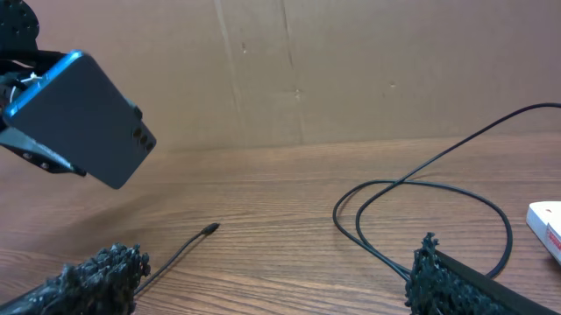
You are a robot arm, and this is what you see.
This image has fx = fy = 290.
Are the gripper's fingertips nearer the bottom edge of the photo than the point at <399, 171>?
Yes.

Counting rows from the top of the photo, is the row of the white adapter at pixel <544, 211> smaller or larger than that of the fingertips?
Smaller.

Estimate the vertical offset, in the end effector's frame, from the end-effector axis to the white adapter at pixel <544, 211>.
Down: 11.2cm.

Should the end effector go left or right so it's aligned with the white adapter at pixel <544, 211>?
Right.

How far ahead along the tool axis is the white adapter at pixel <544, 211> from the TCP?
About 18.6cm.

